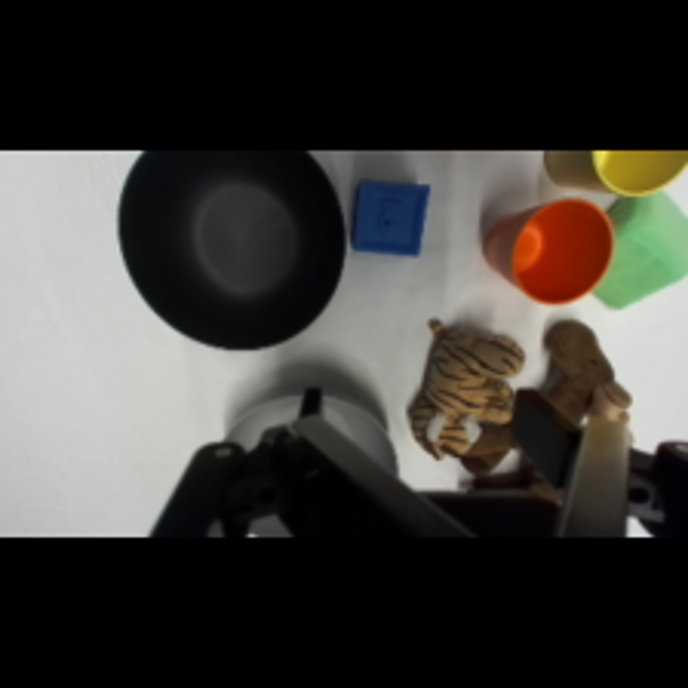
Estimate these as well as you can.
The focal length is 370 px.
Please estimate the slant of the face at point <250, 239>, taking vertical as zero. 89 degrees
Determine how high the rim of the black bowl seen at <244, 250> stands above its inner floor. 5.8 cm
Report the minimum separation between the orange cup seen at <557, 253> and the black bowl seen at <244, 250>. 13.0 cm
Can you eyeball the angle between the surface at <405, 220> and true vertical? 89 degrees
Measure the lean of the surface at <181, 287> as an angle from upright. 25 degrees
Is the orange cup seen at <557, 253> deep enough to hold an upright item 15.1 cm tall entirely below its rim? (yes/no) no
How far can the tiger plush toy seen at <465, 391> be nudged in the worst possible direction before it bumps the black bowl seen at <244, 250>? 11.2 cm
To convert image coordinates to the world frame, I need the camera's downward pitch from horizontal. 74 degrees
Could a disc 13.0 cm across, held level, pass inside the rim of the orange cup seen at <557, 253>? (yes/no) no
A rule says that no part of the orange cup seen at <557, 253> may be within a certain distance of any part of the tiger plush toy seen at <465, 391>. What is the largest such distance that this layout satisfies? 4.0 cm
